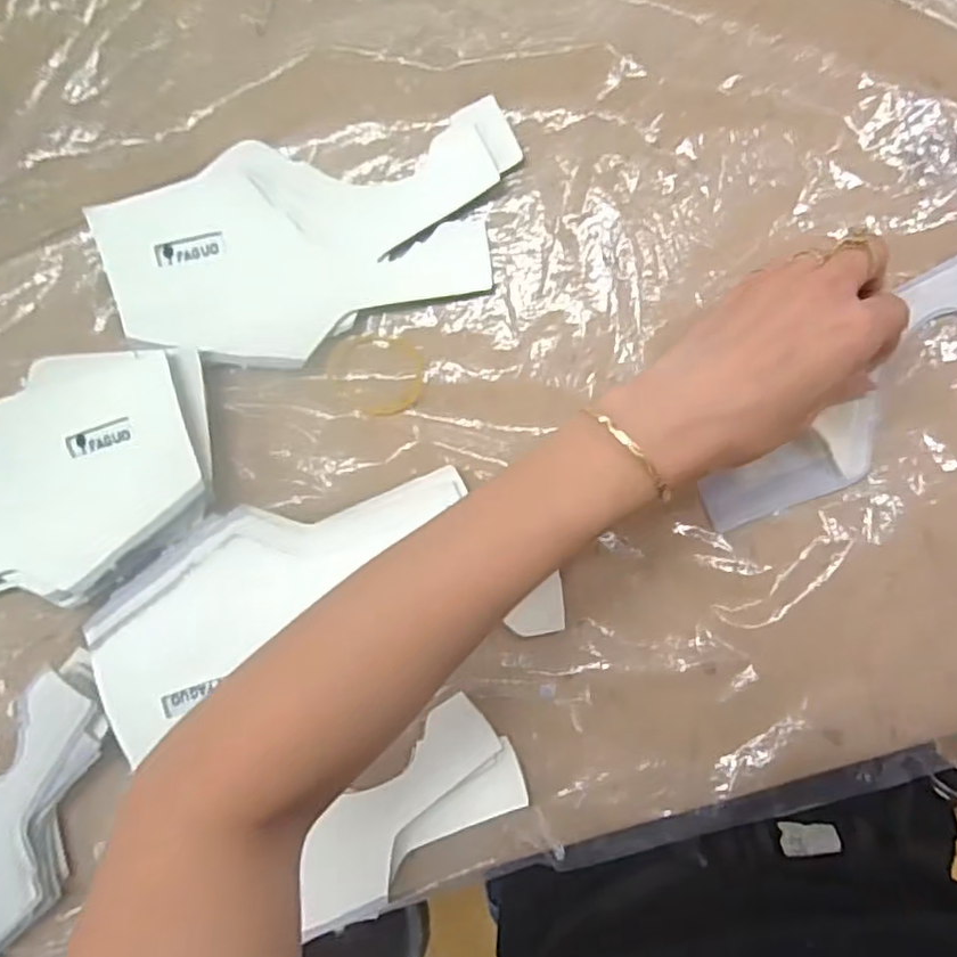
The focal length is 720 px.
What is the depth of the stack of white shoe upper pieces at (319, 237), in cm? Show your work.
Endpoints: (117, 315), (522, 154)
Physical size ≈ 21.2 cm
Size in the image = sqrt((522 - 117)^2 + (315 - 154)^2) = 436 px
Depth = focal length * physical size / size in the image = 720 * 21.2 / 436 = 35.0 cm
